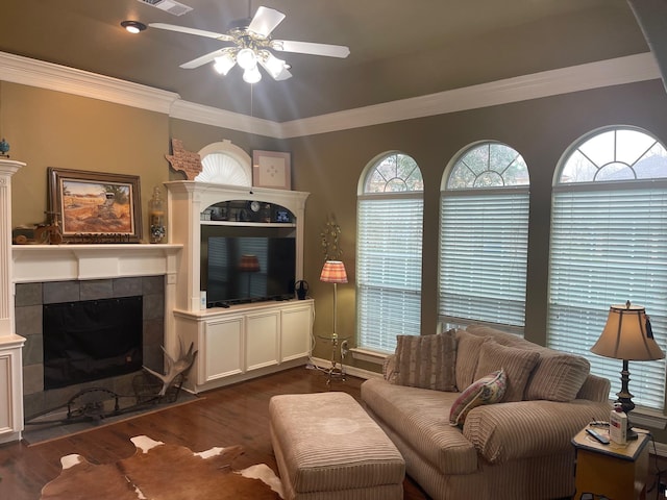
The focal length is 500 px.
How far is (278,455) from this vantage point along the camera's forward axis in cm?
335

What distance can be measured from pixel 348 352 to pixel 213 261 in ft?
6.13

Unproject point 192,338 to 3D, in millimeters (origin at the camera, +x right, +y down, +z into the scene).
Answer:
(-1437, 896, 5082)

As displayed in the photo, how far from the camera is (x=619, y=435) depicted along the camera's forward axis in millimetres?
2697

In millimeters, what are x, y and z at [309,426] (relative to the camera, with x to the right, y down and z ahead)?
(-154, 1108, 3133)

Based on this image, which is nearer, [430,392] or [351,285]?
[430,392]

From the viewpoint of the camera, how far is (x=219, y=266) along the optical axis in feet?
17.7

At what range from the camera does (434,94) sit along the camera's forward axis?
493cm

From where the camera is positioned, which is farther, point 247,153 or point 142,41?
point 247,153

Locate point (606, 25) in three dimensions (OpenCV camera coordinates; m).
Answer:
(1.95, -1.61, 3.58)

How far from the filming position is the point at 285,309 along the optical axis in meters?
5.81

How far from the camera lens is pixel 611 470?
8.63 ft

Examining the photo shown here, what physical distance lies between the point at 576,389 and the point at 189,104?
14.7 feet

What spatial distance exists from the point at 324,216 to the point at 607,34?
339 cm

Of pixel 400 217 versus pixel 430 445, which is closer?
pixel 430 445

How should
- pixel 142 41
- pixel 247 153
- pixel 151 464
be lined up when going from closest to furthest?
pixel 151 464 → pixel 142 41 → pixel 247 153

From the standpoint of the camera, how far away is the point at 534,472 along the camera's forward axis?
305 cm

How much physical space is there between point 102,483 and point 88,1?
335 centimetres

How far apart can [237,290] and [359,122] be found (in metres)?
2.33

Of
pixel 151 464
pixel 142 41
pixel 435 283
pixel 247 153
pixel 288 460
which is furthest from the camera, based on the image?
pixel 247 153

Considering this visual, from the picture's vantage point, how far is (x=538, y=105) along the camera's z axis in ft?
14.3

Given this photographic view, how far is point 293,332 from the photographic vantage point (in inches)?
234

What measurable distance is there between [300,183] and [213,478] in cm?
378
